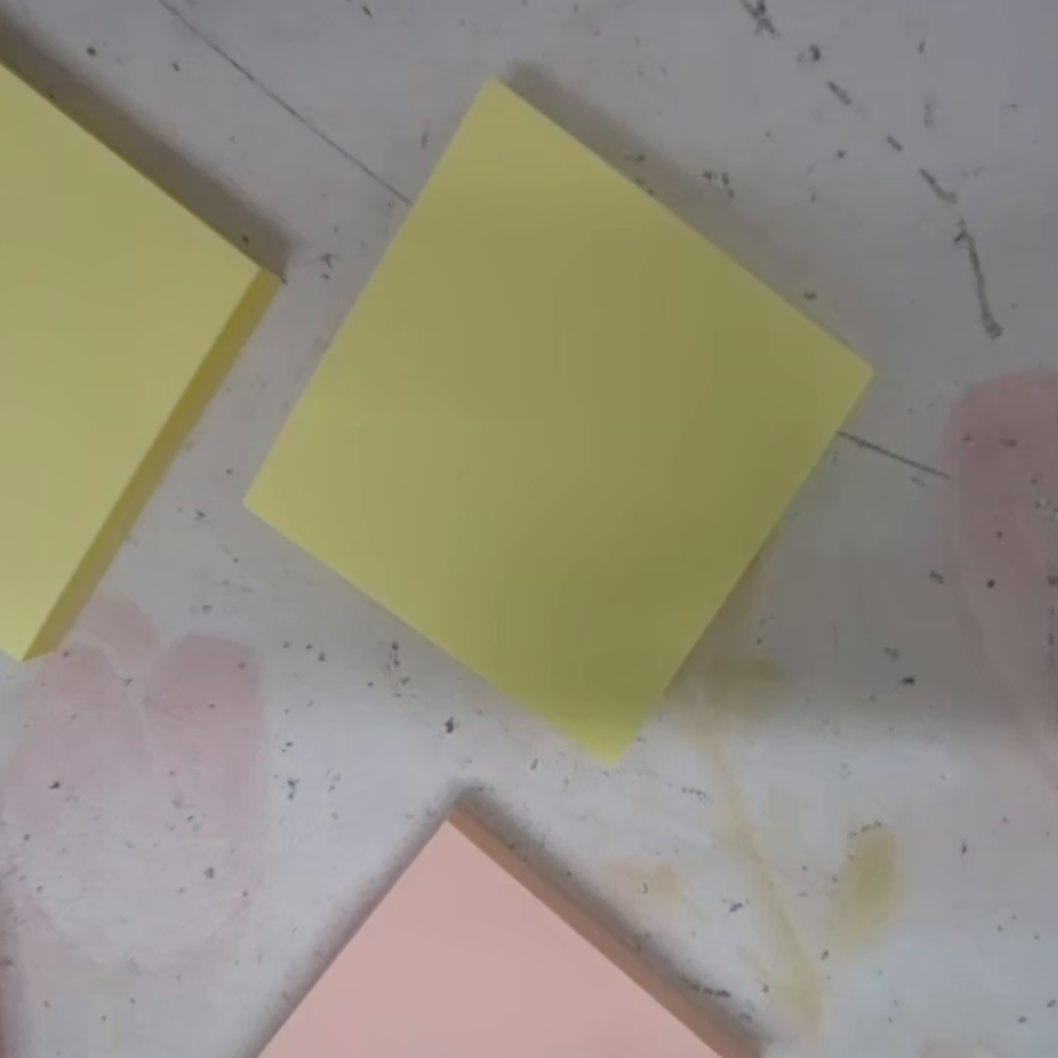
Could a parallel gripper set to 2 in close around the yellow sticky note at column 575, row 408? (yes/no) No
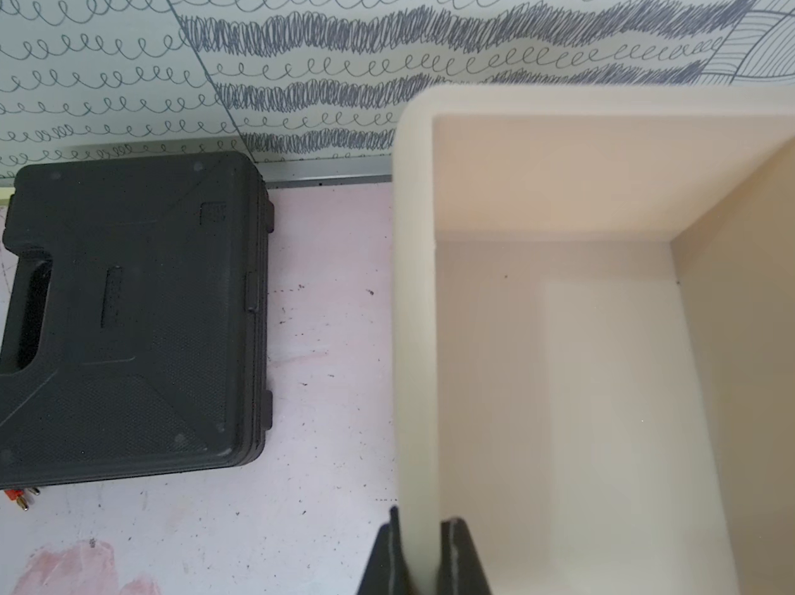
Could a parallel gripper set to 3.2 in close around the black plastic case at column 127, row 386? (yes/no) No
